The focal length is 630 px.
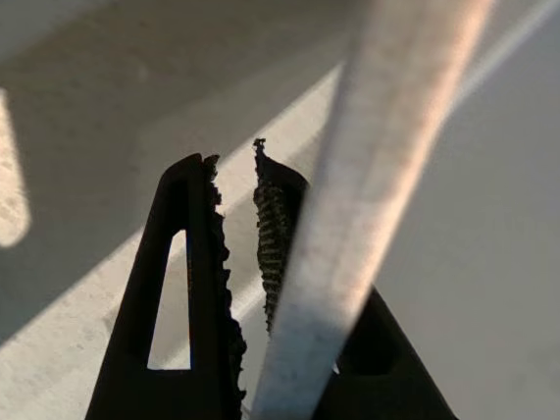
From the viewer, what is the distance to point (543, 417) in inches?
13.20

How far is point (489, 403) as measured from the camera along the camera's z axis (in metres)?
0.34

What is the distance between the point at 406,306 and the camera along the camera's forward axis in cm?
36.4

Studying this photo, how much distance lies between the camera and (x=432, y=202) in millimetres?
405

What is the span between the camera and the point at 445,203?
0.41 meters

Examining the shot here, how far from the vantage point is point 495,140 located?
43.7 cm

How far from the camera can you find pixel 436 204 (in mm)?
404

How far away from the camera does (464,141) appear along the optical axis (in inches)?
17.13

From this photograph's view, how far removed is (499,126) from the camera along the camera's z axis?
0.45m
